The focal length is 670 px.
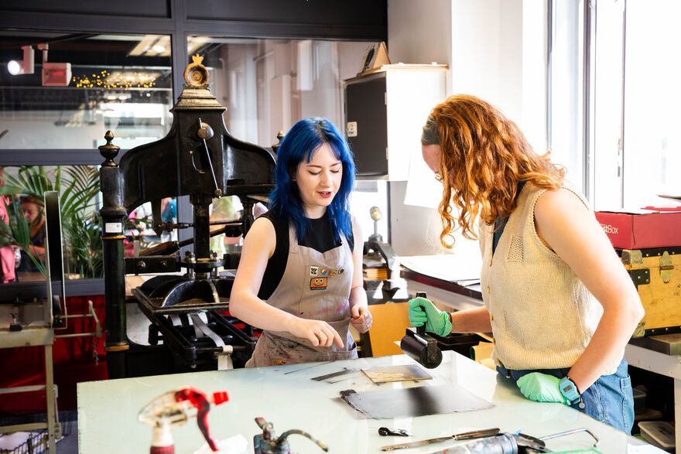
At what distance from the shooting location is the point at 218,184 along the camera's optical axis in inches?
87.7

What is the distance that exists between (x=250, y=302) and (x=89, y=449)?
0.55 m

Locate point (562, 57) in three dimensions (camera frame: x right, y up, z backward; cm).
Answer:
(113, 86, -340)

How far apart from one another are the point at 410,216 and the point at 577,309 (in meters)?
2.90

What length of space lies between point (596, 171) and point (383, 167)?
121 centimetres

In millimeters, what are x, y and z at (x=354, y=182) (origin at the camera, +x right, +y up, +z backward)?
(40, 129, -1950)

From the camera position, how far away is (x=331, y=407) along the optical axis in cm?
142

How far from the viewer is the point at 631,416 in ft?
5.04

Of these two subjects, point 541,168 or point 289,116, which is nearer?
point 541,168

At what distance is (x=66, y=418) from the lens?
4.09m

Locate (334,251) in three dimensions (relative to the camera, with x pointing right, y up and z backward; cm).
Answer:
(-2, -7, -190)

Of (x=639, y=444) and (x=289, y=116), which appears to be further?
(x=289, y=116)

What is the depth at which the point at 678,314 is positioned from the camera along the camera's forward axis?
86.2 inches

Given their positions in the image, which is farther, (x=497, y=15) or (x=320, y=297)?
(x=497, y=15)

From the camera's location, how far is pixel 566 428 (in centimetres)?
128

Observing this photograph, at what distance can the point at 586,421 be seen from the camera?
4.31 feet

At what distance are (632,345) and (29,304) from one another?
3.14 meters

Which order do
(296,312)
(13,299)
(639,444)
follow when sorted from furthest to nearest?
1. (13,299)
2. (296,312)
3. (639,444)

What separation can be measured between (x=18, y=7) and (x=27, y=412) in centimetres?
244

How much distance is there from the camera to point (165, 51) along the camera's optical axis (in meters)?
4.25

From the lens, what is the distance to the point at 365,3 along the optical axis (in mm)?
4578

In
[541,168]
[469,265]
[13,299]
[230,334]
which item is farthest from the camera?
[13,299]

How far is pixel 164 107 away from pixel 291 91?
2.84 ft
